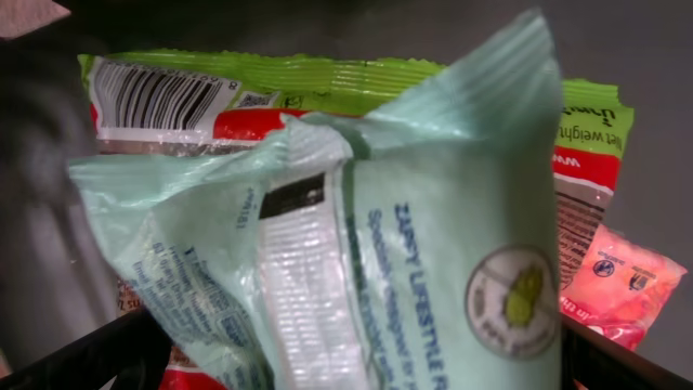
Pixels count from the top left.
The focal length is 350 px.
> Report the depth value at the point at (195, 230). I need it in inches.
2.9 in
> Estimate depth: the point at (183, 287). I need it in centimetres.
7.2 cm
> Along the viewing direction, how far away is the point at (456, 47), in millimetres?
114 mm
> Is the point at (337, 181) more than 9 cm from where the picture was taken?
No
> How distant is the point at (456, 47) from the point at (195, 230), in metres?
0.096 m
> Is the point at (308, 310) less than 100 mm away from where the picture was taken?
Yes
